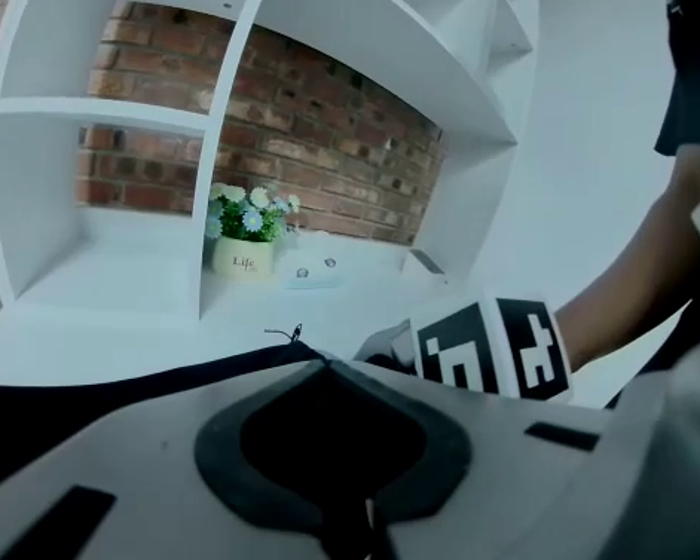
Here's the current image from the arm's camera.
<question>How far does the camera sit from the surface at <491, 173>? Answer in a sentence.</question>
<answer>I'd say 583 millimeters.</answer>
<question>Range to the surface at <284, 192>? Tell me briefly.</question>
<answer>537 millimeters or so.</answer>
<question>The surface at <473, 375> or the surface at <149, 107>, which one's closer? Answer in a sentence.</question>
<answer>The closer one is the surface at <473, 375>.</answer>
